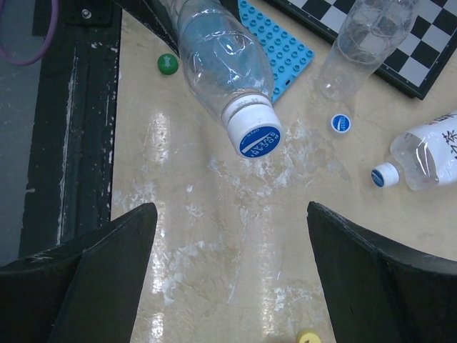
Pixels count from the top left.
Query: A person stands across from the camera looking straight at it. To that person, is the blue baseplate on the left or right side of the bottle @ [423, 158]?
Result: Right.
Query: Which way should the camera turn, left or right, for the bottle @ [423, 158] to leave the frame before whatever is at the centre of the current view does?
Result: Left.
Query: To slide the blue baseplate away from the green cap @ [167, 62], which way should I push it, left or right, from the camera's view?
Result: Right.
